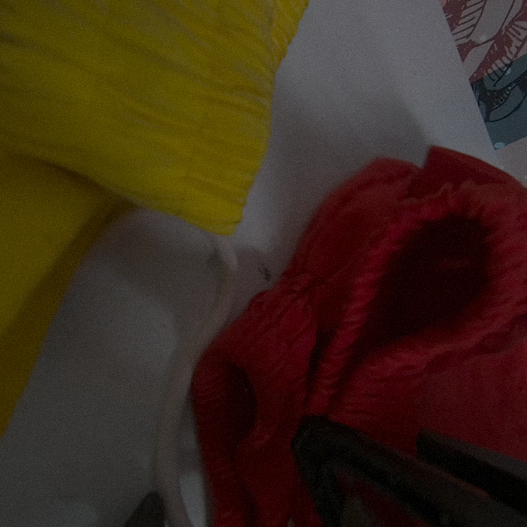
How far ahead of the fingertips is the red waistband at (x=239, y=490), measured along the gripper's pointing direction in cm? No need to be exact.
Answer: 1 centimetre
